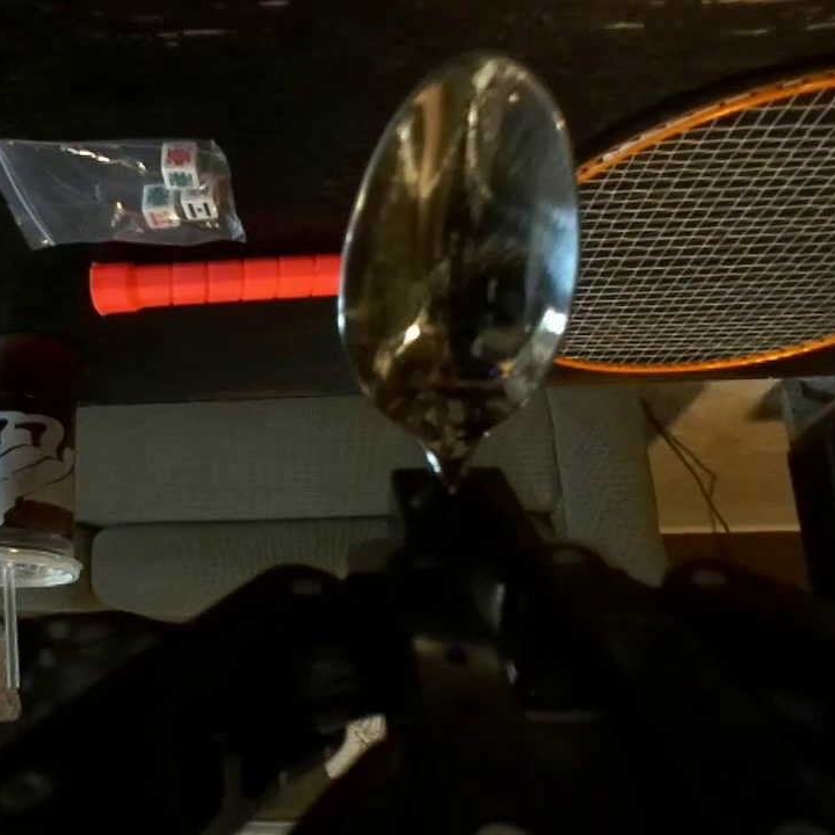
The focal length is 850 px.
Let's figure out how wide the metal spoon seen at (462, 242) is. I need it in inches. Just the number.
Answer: 1.6
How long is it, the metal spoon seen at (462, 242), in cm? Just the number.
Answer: 6.8
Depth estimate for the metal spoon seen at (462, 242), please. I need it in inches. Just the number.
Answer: 5.9
